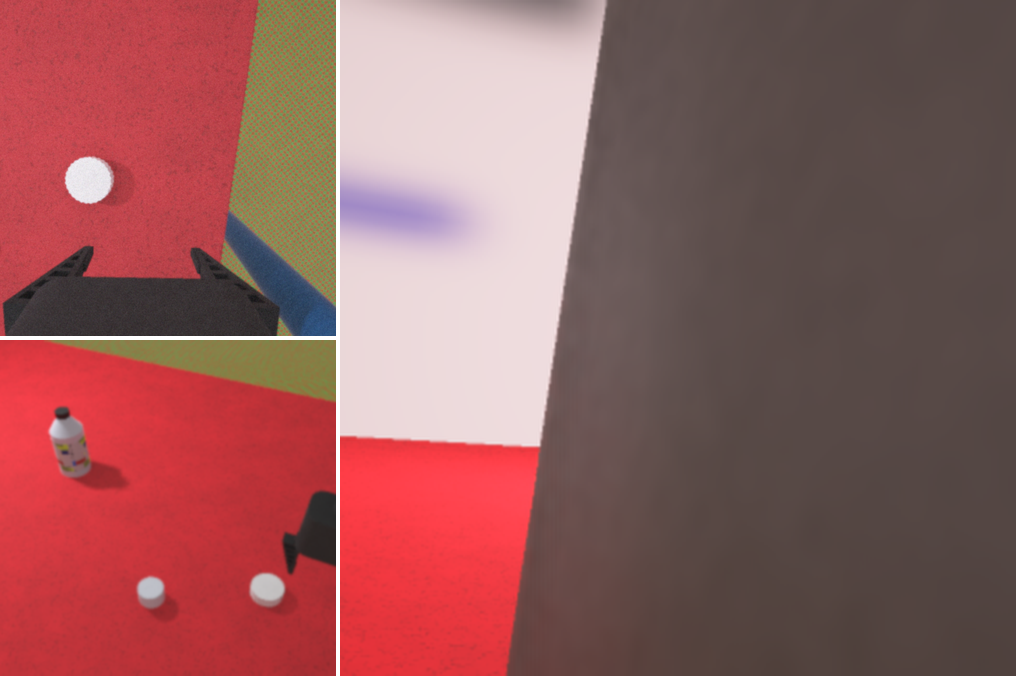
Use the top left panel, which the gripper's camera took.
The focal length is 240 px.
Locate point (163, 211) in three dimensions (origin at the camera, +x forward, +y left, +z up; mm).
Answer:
(283, 6, -51)

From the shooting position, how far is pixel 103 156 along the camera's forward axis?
27.5cm

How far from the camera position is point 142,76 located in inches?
10.62

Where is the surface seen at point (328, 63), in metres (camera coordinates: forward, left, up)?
(1.180, -0.708, 0.462)

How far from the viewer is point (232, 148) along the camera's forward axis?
28.0 cm

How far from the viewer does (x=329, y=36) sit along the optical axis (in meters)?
1.17

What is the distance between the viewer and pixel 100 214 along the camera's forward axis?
0.920 ft

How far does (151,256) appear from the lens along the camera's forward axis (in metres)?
0.29

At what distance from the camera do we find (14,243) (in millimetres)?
279

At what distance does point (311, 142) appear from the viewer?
1.21 meters

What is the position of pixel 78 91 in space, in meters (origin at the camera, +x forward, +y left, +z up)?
(0.268, 0.102, 0.086)

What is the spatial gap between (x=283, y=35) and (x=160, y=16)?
1.12 meters

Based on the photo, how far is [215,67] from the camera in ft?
0.89

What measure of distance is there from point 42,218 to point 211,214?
0.654ft

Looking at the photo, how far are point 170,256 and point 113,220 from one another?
79mm
